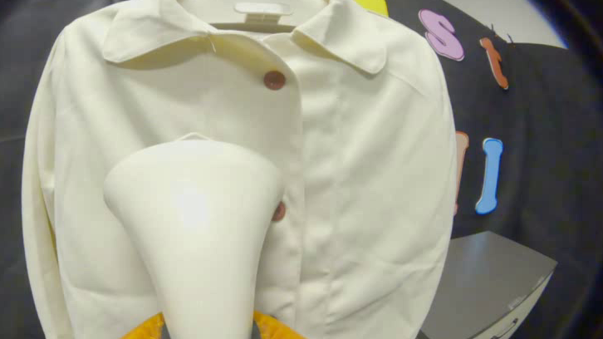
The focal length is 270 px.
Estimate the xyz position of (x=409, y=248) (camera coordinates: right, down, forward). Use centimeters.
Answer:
(10.0, 7.3, 21.7)

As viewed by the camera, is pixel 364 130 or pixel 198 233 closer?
pixel 198 233

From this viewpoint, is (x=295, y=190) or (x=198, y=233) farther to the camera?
(x=295, y=190)

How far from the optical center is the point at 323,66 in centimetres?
19.1

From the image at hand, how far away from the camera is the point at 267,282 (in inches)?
7.23

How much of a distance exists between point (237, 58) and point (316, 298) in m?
0.21

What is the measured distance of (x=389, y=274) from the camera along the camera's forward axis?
8.33 inches

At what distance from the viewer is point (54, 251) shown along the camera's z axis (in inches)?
5.71

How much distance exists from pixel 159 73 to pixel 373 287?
254 mm

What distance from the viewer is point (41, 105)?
0.470 feet

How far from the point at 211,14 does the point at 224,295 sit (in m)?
0.23

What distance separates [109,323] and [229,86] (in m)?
0.23

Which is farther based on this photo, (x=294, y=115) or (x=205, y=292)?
(x=294, y=115)

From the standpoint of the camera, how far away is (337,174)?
0.20 meters

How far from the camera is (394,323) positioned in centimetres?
21.5

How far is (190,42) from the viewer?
15.9cm

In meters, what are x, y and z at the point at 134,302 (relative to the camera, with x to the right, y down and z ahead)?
(-0.119, 0.116, 0.152)
